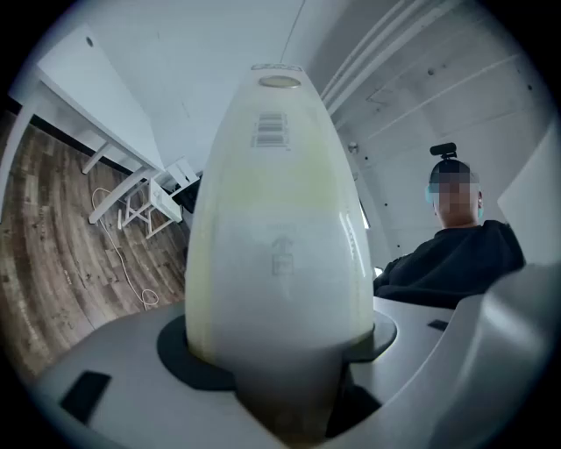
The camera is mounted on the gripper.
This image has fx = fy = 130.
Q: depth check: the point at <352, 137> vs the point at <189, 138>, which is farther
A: the point at <352, 137>
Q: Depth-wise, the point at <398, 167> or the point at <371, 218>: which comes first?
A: the point at <398, 167>
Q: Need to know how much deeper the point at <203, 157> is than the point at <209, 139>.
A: ~0.31 m
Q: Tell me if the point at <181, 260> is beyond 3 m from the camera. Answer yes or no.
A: no
